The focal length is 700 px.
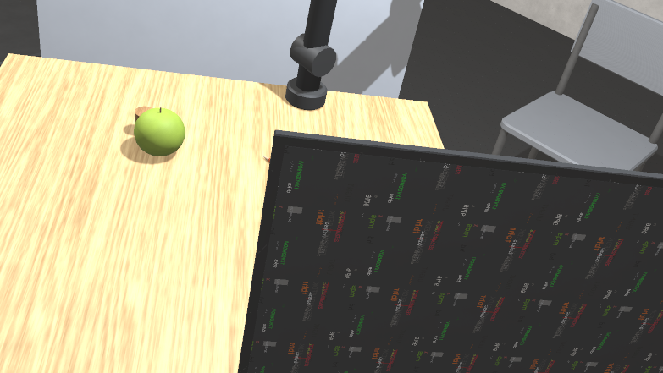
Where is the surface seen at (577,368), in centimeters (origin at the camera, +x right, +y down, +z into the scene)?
(25.6, 19.0, 72.9)

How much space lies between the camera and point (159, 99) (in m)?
1.339

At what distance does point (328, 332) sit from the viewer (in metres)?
0.670

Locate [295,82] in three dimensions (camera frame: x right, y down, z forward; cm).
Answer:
(-7.4, -21.0, 141.3)

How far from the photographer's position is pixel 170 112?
3.848 feet

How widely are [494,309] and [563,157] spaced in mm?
1728

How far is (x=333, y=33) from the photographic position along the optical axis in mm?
1689

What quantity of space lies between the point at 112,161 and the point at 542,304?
0.769 meters

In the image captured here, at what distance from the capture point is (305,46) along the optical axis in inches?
52.94

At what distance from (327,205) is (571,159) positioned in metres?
1.865

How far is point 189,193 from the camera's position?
113.3cm

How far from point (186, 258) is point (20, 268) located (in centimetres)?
21.9

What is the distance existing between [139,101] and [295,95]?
0.981ft

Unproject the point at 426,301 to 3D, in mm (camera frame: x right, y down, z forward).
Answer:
(88, 107, 651)

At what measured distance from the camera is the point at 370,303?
2.126 feet

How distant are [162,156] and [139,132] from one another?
0.058 meters

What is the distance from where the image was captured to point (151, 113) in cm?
116.0

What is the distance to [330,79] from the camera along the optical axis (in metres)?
1.767
